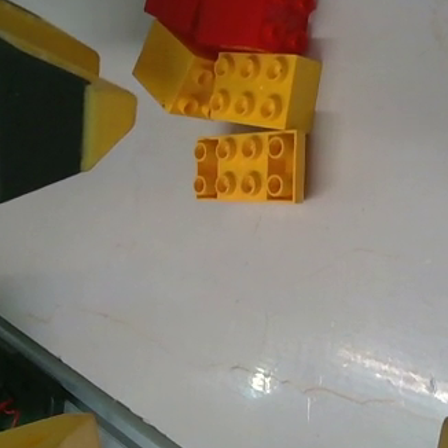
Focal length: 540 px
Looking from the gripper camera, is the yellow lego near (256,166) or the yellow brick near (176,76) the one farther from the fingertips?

The yellow brick.

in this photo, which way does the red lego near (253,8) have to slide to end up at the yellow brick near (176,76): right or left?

Left.

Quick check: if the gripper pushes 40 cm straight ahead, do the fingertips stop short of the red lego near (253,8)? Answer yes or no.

No.

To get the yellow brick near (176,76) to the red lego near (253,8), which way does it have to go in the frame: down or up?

Up.

